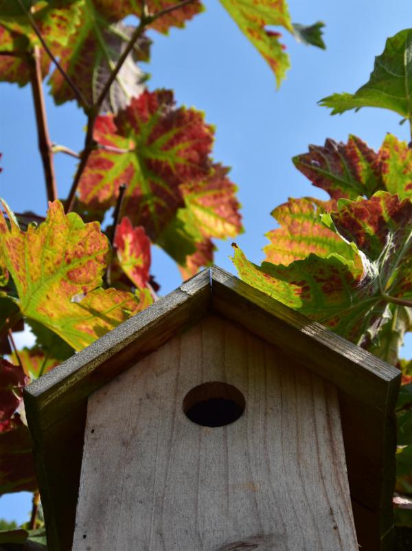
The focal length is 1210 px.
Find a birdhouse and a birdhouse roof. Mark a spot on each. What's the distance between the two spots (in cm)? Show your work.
Birdhouse: pixel (217, 432), depth ~ 57.4 cm
Birdhouse roof: pixel (257, 319), depth ~ 60.3 cm
Offset in the image plane ~ 5.7 cm
Depth offset = 60.3 - 57.4 = 2.9 cm
Straight-line distance = sqrt(offset in the image plane**2 + depth offset**2) = sqrt(5.7**2 + 2.9**2) = 6.4 cm
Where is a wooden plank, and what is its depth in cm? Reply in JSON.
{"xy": [215, 464], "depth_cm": 55.9}
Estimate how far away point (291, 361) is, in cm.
60.6
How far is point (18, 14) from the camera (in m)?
0.850
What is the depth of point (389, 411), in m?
0.572
